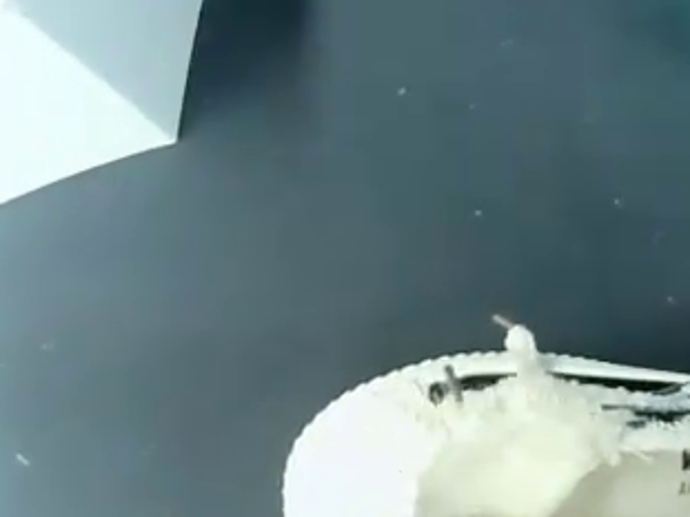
### Is point (118, 7) located more distant from the camera compared to point (18, 311)? Write 1 for yes and 0 for no.
0

### Is point (196, 251) located more distant from the camera compared to point (7, 78)? Write 1 for yes and 0 for no.
1

### What is the depth value of point (143, 103)?
226 mm.

### Guess how far point (289, 260) is from the lens.
224 mm.

### I'm wondering how far point (143, 103) is from point (18, 311).
160 mm.

### Estimate how far from the lens point (267, 258) is.
227 mm.

